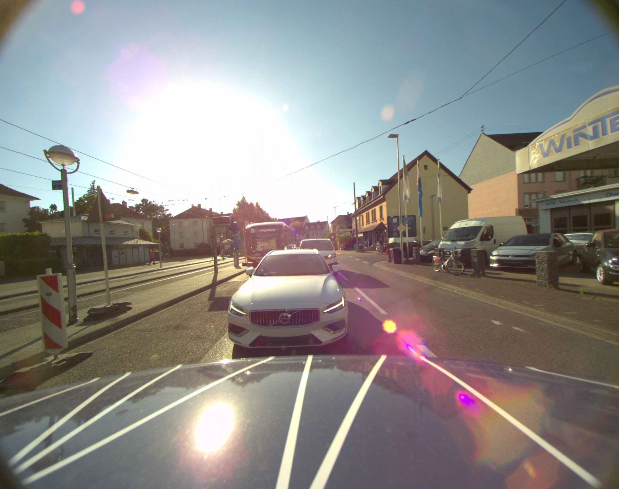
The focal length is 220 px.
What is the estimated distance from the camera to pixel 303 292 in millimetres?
3481

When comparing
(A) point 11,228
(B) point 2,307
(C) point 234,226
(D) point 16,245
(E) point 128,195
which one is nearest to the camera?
(B) point 2,307

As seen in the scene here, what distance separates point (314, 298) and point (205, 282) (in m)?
8.64

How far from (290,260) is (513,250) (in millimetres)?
9664

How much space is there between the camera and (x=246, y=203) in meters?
57.5

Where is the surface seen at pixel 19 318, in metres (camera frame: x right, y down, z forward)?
(-8.31, 2.05, 6.20)

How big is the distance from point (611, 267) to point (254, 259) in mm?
14110

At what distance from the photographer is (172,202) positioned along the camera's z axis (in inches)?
621

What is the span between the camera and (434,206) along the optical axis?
2894cm

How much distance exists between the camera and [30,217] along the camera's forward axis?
104 ft

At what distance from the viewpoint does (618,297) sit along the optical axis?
5286 mm

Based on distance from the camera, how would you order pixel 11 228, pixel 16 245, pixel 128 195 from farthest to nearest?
pixel 11 228 → pixel 16 245 → pixel 128 195

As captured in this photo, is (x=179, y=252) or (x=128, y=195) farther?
(x=179, y=252)

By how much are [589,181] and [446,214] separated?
64.5 feet

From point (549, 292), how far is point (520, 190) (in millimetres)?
33218

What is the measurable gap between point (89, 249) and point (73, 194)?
12926 mm

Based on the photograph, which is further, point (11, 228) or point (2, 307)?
point (11, 228)

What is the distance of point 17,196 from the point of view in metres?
30.1

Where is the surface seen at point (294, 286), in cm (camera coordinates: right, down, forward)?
(-28, 69, 384)

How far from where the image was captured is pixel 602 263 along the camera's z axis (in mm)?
5879

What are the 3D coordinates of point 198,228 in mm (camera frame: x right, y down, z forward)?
(-30250, -4941, 58791)

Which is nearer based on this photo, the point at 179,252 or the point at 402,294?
the point at 402,294

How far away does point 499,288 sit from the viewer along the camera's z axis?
6847mm
